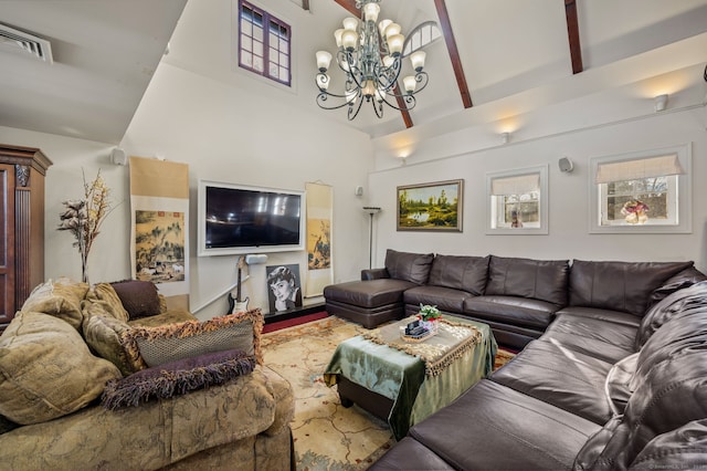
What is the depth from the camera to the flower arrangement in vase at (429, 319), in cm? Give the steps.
Edge pixels: (430, 304), (430, 331)
True size across the view: about 22.2 cm
Size in the image = 331 - 304 = 27 px
Focal length: about 290 px
Depth = focal length * true size / size in the image = 290 * 22.2 / 27 = 238.4 cm
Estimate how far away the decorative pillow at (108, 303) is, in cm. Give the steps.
Edge pixels: (86, 293), (129, 318)
True size across the view: about 35.2 cm
Size in the image = sqrt((129 - 86)^2 + (318 - 293)^2) = 50 px
Depth = focal length * true size / size in the image = 290 * 35.2 / 50 = 204.2 cm
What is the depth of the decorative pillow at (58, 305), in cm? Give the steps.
Edge pixels: (24, 302), (82, 318)
True size across the view: about 27.6 cm
Size in the image = sqrt((82 - 24)^2 + (318 - 302)^2) = 60 px
Depth = focal length * true size / size in the image = 290 * 27.6 / 60 = 133.4 cm
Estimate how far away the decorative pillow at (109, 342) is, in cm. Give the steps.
Edge pixels: (84, 301), (131, 373)
True size across the view: about 34.0 cm
Size in the image = sqrt((131 - 84)^2 + (373 - 301)^2) = 86 px
Depth = focal length * true size / size in the image = 290 * 34.0 / 86 = 114.7 cm
